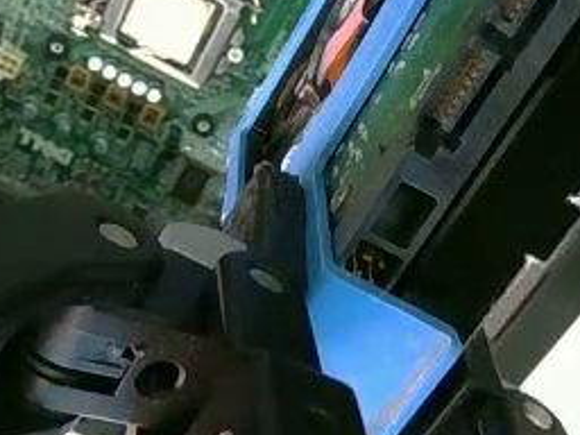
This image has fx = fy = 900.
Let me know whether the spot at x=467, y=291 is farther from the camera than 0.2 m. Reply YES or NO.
NO
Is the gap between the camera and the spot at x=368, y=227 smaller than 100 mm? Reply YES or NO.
NO
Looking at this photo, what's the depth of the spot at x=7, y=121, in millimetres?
Looks like 429 mm.
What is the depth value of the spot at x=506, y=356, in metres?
Somewhere near 0.308 m.
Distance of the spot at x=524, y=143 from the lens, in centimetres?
The spot at x=524, y=143 sits about 13.8 cm away.
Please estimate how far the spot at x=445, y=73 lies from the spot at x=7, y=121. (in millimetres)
It comes to 331 mm.
